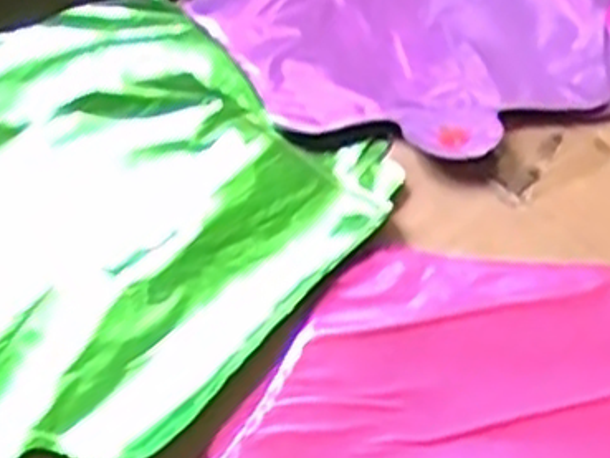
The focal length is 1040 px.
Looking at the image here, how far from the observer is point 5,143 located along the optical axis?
1.671 ft

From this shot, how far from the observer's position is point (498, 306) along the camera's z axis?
1.351 feet

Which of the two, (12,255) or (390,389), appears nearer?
(390,389)

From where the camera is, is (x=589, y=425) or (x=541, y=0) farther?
(x=541, y=0)

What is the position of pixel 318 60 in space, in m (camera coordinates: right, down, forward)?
(0.007, -0.090, 0.553)

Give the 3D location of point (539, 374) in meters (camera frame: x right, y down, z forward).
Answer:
(0.084, 0.052, 0.383)

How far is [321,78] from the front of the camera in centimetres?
53.7

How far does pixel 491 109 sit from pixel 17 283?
243 millimetres

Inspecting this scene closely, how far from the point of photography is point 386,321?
0.410 meters

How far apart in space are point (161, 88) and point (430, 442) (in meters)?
0.269

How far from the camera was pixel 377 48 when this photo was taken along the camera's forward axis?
562 millimetres

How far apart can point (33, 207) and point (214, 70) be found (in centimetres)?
13.2

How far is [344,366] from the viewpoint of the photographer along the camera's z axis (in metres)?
0.395

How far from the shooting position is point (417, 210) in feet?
1.525

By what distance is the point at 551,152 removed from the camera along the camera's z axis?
496 mm

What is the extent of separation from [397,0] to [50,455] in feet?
1.177

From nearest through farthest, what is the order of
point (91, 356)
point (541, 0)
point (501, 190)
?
point (91, 356) → point (501, 190) → point (541, 0)

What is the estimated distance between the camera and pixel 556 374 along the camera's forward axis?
38.3 cm

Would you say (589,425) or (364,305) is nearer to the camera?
(589,425)

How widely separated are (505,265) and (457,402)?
7.6 centimetres

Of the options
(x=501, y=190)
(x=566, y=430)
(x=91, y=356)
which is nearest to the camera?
(x=566, y=430)

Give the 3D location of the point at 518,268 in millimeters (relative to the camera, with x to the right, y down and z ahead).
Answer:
(86, 16, 427)

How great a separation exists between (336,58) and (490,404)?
9.42 inches
